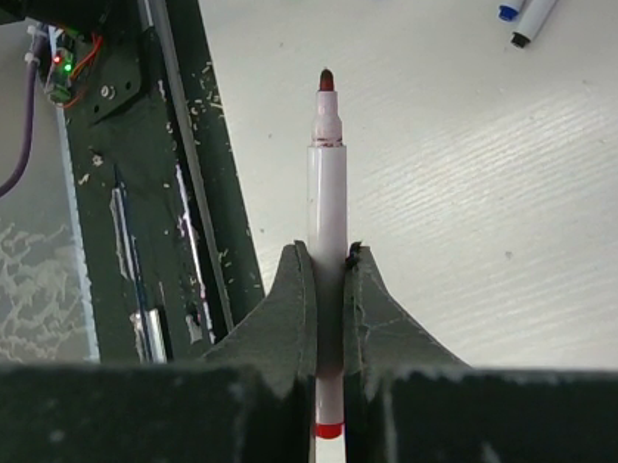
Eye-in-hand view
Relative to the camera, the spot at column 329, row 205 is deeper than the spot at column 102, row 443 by 9.6 cm.
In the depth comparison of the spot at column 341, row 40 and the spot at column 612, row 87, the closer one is the spot at column 612, row 87.
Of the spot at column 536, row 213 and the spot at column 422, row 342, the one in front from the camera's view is the spot at column 422, row 342.
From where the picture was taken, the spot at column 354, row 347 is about 8.6 cm away.
